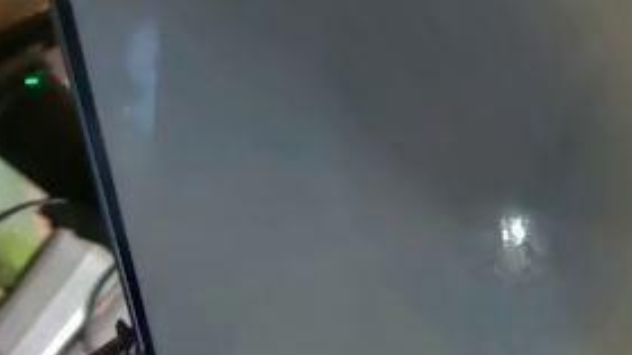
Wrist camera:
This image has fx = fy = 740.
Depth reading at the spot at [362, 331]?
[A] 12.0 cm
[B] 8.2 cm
B
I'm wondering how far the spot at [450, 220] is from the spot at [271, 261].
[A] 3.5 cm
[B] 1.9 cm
B
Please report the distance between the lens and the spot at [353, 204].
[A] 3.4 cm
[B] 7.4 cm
B
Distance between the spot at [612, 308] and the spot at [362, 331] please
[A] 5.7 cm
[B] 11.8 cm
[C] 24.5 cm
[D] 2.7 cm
D
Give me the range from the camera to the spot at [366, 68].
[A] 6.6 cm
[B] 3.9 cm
A
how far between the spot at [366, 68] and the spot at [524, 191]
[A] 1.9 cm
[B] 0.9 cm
A
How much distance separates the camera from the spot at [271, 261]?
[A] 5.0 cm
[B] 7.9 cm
B
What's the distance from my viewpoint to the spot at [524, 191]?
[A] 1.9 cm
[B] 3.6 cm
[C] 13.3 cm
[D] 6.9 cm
D
